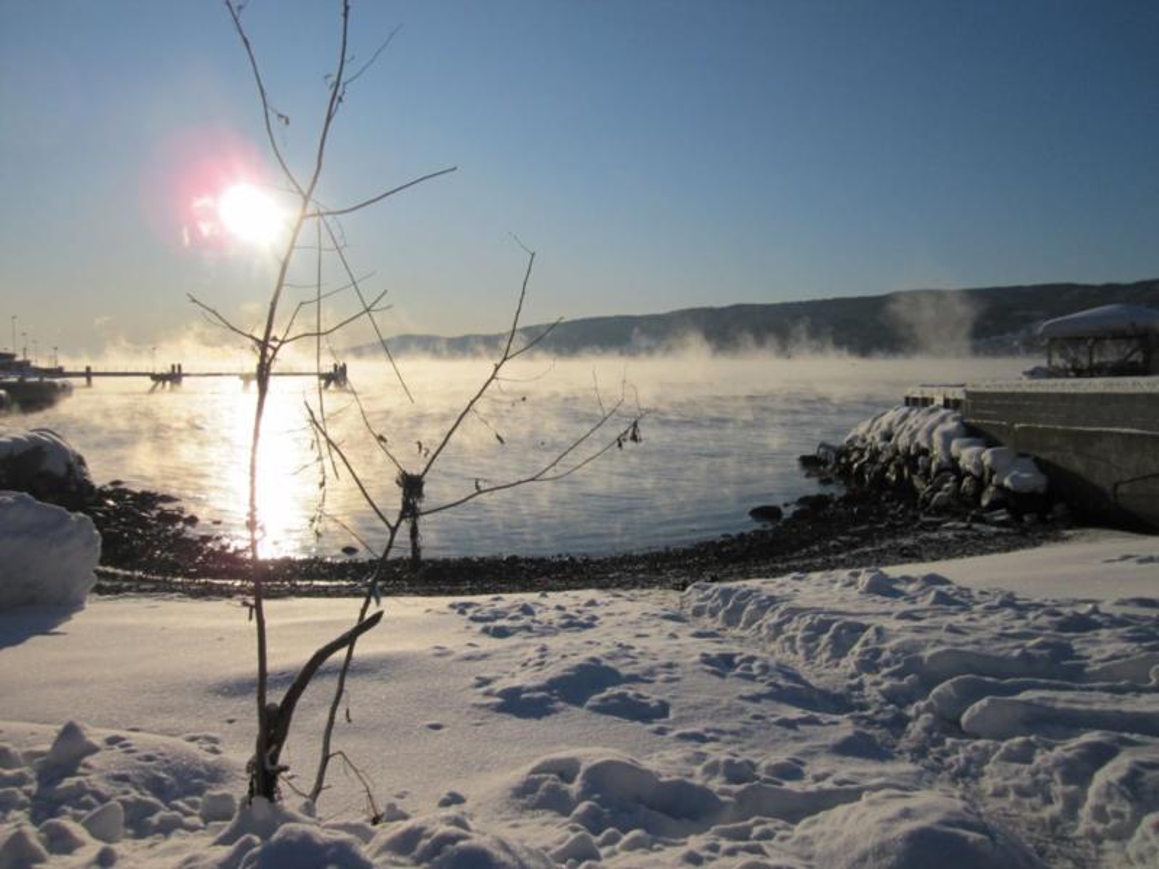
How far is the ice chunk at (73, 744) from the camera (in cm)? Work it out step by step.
Opposite edges: (43, 768), (87, 732)
Physical size ≈ 27.0 cm
Size in the image = √((87 − 43)² + (768 − 732)²) = 57 px
Focal length ≈ 800 px
Depth = focal length × physical size ÷ size in the image = 800 × 27.0 ÷ 57 = 378.9 cm
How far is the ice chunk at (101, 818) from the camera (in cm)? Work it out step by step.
Opposite edges: (81, 822), (125, 822)
Physical size ≈ 17.4 cm
Size in the image = 125 − 81 = 44 px
Depth = focal length × physical size ÷ size in the image = 800 × 17.4 ÷ 44 = 316.4 cm
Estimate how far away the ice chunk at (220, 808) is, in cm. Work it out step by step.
Opposite edges: (199, 806), (237, 806)
Physical size ≈ 16.4 cm
Size in the image = 237 − 199 = 38 px
Depth = focal length × physical size ÷ size in the image = 800 × 16.4 ÷ 38 = 345.3 cm
